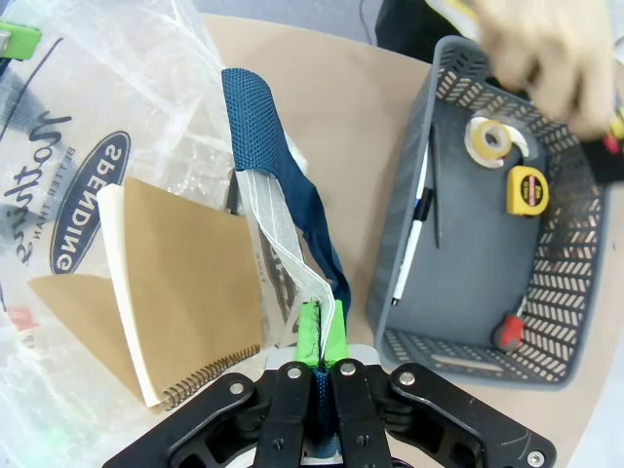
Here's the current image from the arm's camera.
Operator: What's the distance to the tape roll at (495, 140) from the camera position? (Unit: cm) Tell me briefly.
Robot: Maybe 39.4 cm.
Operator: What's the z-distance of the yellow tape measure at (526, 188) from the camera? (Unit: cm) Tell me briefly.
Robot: Approximately 38.7 cm.
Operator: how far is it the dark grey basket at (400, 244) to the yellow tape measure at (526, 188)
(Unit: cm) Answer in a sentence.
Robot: I get 23.3 cm.
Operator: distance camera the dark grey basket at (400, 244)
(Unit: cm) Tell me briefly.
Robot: Estimated at 28.4 cm.
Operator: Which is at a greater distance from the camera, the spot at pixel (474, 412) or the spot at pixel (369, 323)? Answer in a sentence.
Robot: I'd go with the spot at pixel (369, 323).
